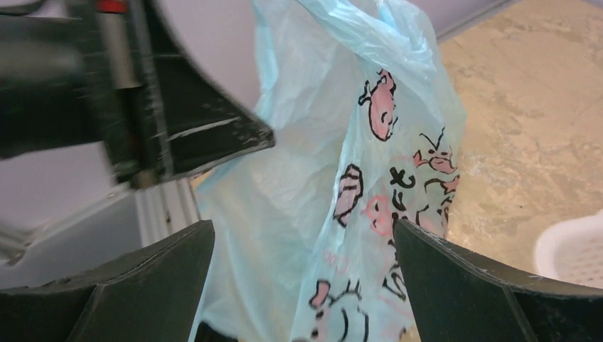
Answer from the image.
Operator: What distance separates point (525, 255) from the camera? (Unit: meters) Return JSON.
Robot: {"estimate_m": 0.324}
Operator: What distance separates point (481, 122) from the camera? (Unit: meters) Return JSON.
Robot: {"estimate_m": 0.422}
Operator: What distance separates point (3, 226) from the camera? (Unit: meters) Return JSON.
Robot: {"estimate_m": 0.478}
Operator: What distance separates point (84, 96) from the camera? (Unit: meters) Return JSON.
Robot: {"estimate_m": 0.129}
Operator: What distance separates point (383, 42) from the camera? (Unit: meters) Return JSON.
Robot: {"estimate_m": 0.189}
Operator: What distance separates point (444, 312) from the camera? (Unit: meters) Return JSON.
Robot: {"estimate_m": 0.095}
